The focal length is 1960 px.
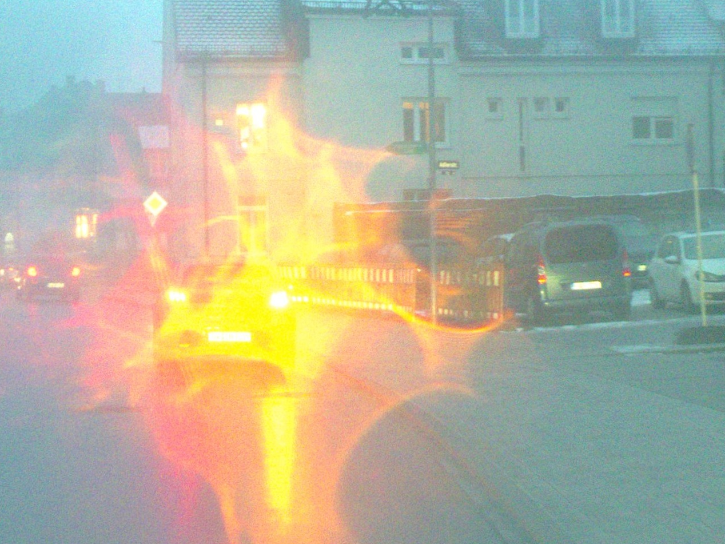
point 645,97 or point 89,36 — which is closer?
point 645,97

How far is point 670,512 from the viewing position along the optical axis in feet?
35.7

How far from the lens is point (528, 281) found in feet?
111

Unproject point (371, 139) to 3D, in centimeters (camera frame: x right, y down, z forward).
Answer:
(27, -374, 5554)

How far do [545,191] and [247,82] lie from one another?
9.13 meters

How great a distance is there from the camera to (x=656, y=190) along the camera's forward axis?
2248 inches

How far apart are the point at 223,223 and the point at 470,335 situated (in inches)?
1290

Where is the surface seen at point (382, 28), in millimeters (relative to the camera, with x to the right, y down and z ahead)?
(583, -6870, 55637)

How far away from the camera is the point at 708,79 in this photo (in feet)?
188

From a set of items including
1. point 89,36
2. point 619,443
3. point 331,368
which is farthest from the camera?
point 89,36

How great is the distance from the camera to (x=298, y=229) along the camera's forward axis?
55738 millimetres

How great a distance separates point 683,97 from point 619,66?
7.20 ft

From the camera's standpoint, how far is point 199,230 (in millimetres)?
65320

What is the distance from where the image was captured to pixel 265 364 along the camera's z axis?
23.3 m

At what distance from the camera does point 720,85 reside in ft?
188

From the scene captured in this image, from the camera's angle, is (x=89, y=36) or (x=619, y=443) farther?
(x=89, y=36)

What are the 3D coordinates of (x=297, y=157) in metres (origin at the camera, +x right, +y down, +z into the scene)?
(-1.86, -3.24, 55.75)

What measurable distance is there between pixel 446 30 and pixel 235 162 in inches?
281

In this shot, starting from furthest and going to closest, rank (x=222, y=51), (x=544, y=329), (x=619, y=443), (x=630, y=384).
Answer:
1. (x=222, y=51)
2. (x=544, y=329)
3. (x=630, y=384)
4. (x=619, y=443)

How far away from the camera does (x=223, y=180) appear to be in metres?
65.3

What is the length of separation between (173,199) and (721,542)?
56.1 metres

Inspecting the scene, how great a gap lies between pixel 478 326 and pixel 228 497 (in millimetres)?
11315

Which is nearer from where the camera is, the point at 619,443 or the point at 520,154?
the point at 619,443
